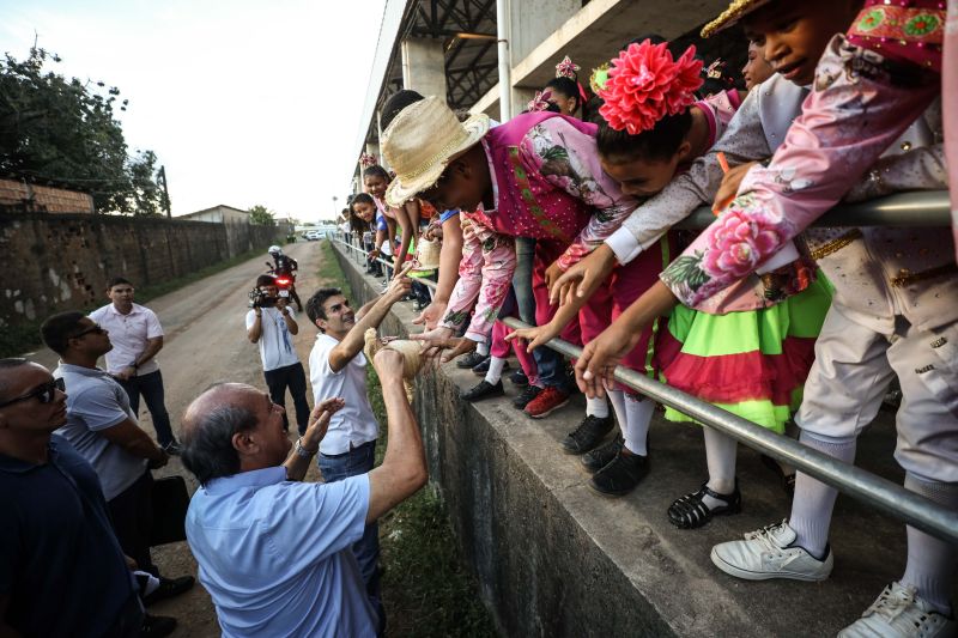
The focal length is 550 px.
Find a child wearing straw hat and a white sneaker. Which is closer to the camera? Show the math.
Child wearing straw hat: at (509, 200), depth ≈ 170.1 cm
White sneaker: at (770, 557), depth ≈ 126.2 cm
Compare the depths: 126.2 < 170.1
Closer: white sneaker
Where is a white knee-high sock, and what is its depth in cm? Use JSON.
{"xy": [817, 498], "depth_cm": 127.4}
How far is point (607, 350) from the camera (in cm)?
116.4
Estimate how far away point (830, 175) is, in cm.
91.8
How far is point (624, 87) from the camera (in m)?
1.23
